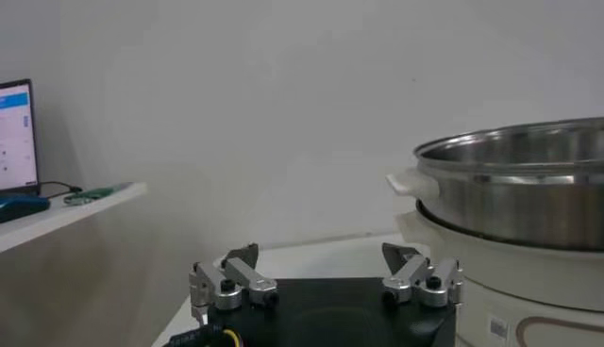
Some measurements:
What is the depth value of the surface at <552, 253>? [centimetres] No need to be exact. About 25 centimetres
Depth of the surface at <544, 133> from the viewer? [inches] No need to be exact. About 18 inches
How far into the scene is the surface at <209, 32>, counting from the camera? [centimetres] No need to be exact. About 65 centimetres
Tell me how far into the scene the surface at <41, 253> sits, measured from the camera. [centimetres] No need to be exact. About 79 centimetres
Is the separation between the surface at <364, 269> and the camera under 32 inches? Yes
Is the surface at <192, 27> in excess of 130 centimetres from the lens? No
